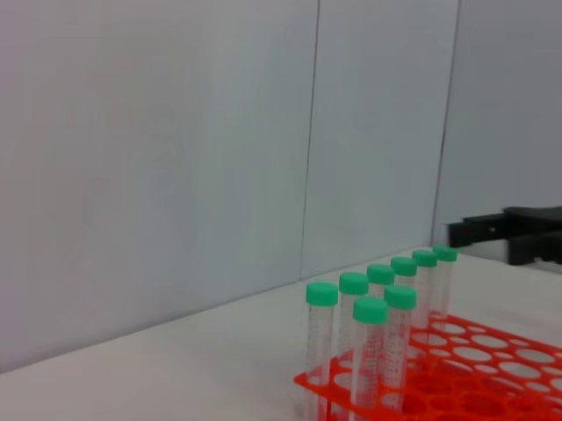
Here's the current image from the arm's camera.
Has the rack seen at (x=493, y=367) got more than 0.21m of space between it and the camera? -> Yep
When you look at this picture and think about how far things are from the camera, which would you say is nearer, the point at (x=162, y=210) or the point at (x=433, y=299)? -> The point at (x=433, y=299)
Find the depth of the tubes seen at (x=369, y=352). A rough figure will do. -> About 0.33m
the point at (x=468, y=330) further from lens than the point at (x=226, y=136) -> Nope
